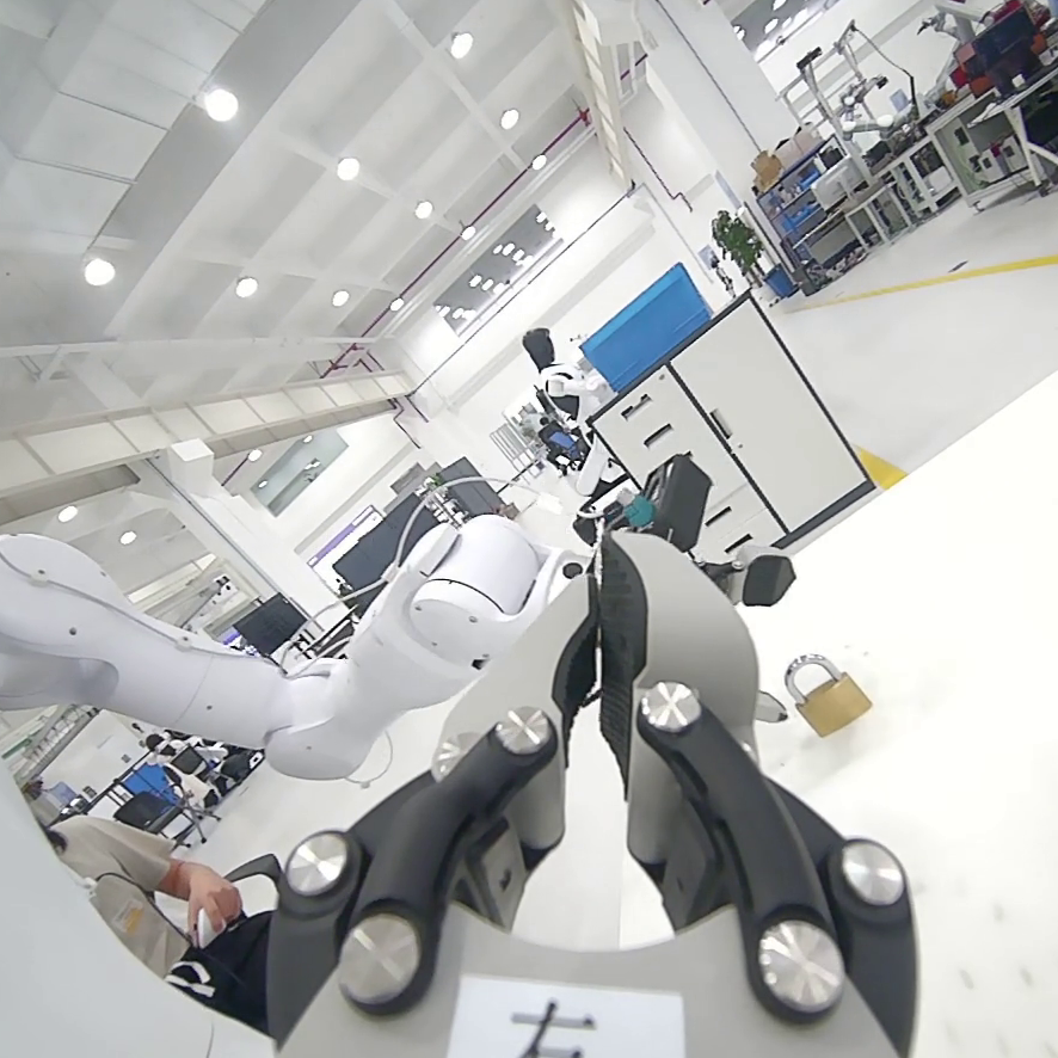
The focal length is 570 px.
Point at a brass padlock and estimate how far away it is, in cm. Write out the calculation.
Pixel: (837, 699)
Edges: (798, 710), (846, 673)
Span in the image = sqrt((846 - 798)^2 + (710 - 673)^2) = 61 px
True span ≈ 4.4 cm
Depth = focal length * true span / span in the image = 570 * 4.4 / 61 = 41.1 cm
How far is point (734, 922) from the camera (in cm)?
6.4
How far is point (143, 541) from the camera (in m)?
5.50
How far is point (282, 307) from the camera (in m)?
5.44
